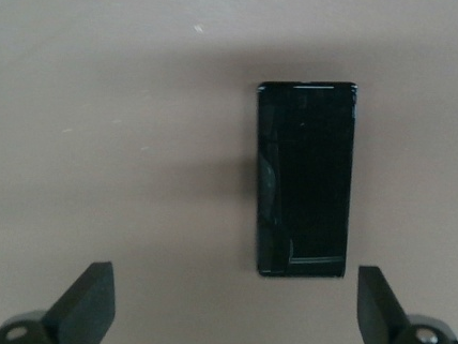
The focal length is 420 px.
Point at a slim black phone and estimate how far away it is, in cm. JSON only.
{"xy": [305, 119], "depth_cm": 28.9}
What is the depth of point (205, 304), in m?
0.34
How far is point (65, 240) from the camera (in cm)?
32.5
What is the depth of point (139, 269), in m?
0.33
